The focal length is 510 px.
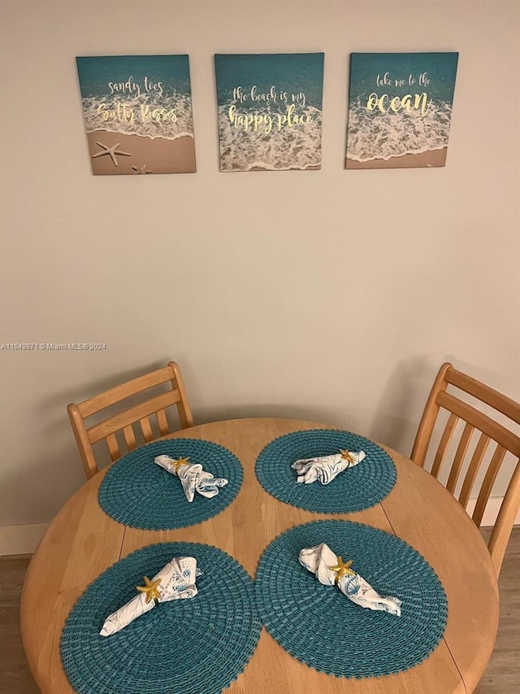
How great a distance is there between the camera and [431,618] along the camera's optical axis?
1021mm

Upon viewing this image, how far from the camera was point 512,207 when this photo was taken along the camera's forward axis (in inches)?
71.4

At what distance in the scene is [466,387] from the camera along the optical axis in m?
1.61

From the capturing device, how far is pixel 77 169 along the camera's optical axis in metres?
1.68

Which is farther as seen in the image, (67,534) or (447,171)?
(447,171)

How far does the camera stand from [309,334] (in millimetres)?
1935

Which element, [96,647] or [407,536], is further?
[407,536]

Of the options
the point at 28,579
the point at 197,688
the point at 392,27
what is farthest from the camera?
the point at 392,27

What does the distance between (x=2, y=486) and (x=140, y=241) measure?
1.20m

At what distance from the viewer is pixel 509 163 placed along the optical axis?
5.78ft

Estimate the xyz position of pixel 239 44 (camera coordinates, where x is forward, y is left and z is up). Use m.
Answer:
(1.58, 0.06, 0.94)

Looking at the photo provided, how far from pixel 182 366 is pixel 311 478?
0.75m

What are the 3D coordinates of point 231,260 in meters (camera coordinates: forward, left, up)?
(1.81, 0.10, 0.31)

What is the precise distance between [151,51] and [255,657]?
1650 millimetres

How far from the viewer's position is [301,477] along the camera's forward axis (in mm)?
1427

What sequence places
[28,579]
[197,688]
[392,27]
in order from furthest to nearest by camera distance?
[392,27], [28,579], [197,688]

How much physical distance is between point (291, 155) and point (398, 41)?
18.7 inches

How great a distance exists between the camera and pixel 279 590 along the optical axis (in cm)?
109

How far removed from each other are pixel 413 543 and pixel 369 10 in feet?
5.08

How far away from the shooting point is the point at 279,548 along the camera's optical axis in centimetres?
120

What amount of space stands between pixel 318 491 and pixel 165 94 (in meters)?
1.29

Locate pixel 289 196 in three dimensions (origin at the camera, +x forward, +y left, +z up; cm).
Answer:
(175, -10, 52)
